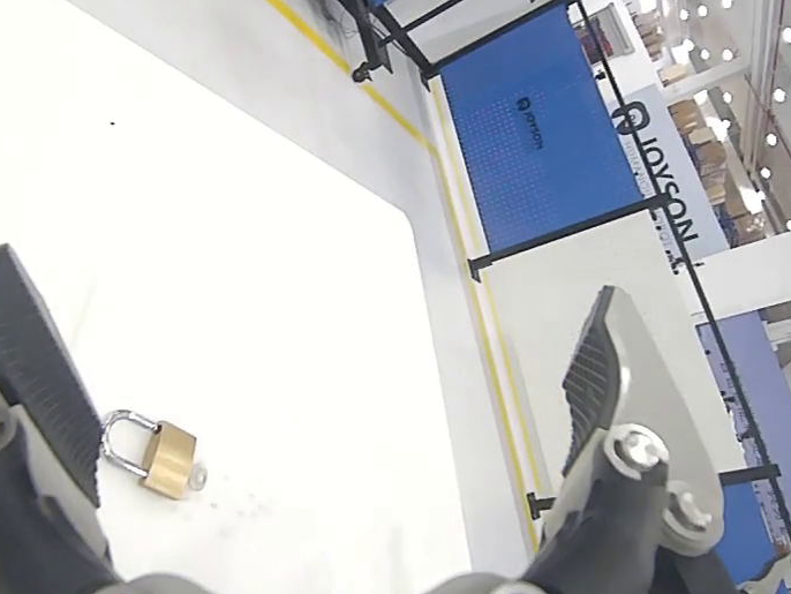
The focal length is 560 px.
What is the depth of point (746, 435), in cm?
264.1
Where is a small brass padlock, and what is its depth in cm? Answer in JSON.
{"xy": [173, 471], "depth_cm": 37.7}
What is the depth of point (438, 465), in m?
0.753
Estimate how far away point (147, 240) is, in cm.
42.9
